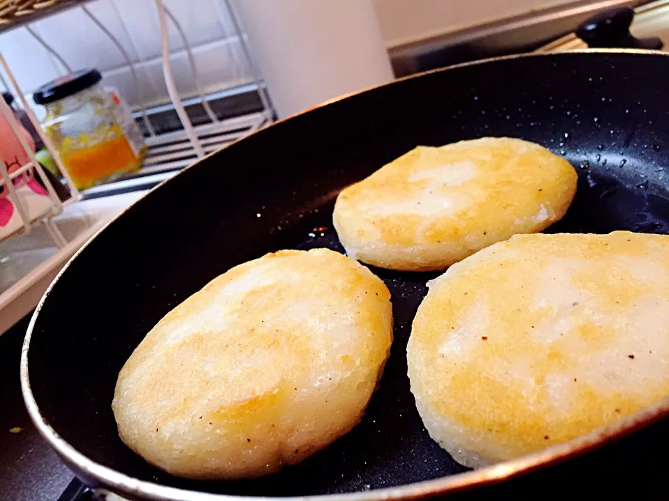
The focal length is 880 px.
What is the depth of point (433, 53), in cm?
81.5
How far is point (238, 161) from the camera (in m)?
0.664
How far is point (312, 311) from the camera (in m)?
0.535
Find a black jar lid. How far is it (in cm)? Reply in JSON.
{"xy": [66, 86], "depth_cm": 71.0}
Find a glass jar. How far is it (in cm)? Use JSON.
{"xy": [90, 129], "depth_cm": 76.7}
